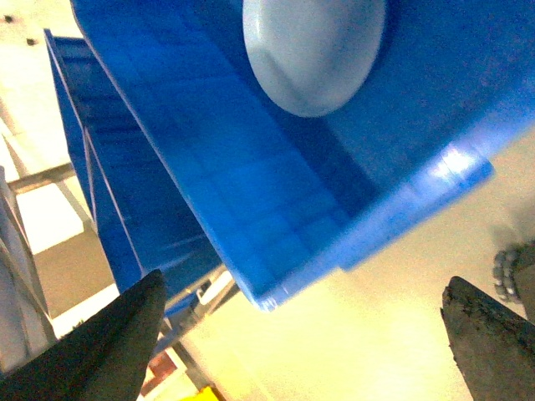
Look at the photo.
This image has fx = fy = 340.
> Is the blue tray at [296, 198] less than 0.47 meters from the gripper's fingertips?
yes
